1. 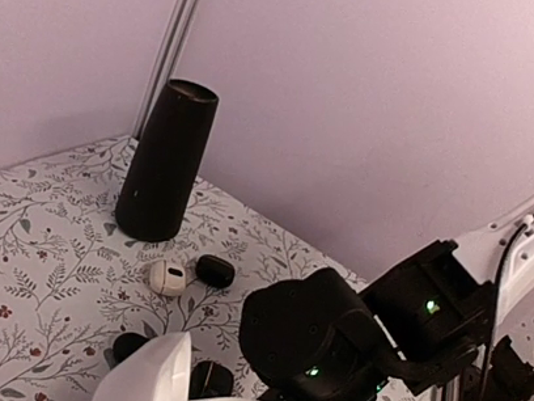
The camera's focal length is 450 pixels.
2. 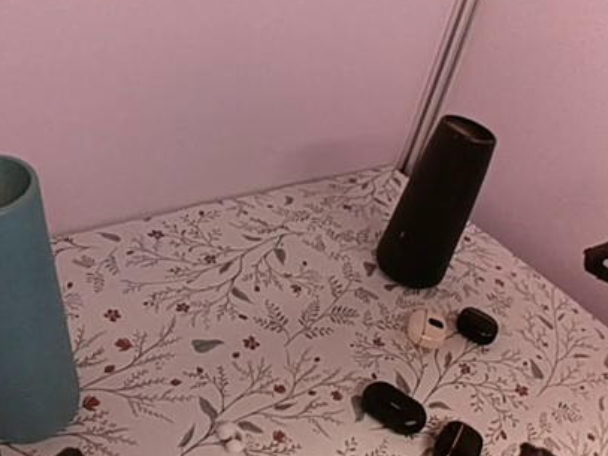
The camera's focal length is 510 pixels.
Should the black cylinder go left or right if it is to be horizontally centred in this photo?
left
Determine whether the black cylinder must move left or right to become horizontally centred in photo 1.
right
